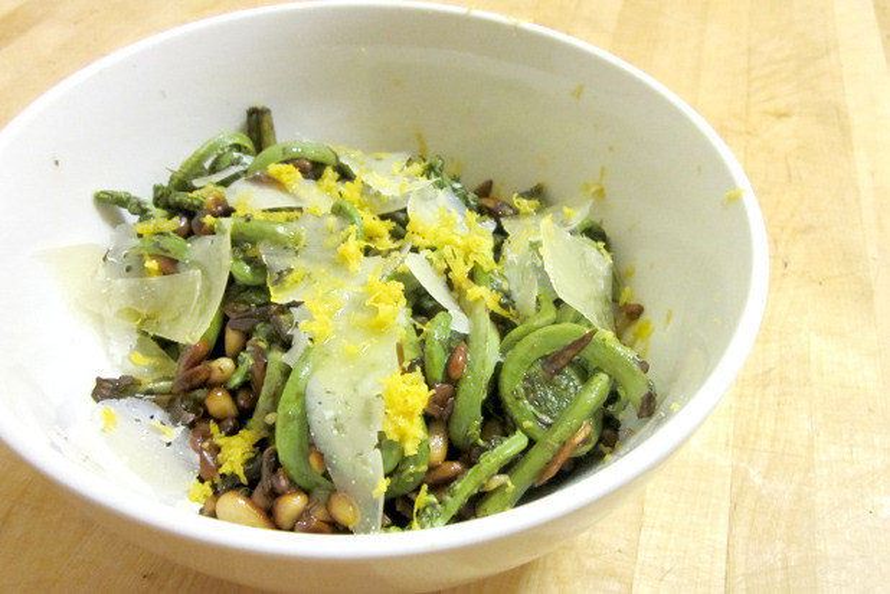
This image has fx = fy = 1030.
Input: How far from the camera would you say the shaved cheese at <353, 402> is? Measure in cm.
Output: 21.0 centimetres
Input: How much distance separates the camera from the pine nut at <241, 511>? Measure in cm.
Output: 20.4 centimetres
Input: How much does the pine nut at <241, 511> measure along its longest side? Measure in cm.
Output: 1.2 centimetres
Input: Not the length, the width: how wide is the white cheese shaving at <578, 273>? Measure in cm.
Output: 1.5 centimetres
